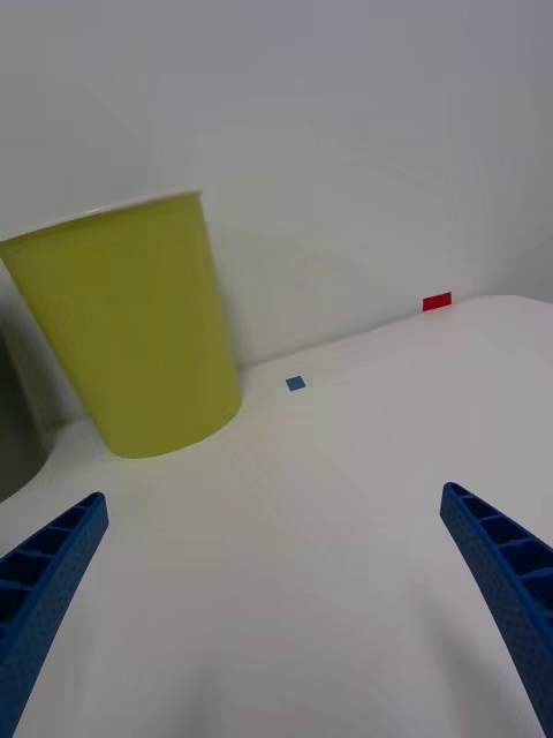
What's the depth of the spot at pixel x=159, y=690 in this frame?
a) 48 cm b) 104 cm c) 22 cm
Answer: c) 22 cm
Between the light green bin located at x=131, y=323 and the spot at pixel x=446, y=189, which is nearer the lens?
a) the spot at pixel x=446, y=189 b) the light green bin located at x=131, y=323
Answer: b) the light green bin located at x=131, y=323
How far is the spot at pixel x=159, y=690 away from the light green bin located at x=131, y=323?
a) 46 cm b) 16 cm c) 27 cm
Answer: c) 27 cm
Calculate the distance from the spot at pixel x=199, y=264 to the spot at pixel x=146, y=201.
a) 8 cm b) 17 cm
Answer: a) 8 cm
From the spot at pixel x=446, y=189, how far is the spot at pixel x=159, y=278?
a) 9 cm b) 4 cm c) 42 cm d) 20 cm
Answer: c) 42 cm
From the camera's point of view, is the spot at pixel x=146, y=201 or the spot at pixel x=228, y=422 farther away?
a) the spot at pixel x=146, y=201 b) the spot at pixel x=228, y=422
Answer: b) the spot at pixel x=228, y=422
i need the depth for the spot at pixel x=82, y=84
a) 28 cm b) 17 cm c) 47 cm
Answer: c) 47 cm
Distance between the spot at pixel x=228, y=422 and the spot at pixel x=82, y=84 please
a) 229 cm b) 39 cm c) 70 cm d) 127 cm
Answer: b) 39 cm
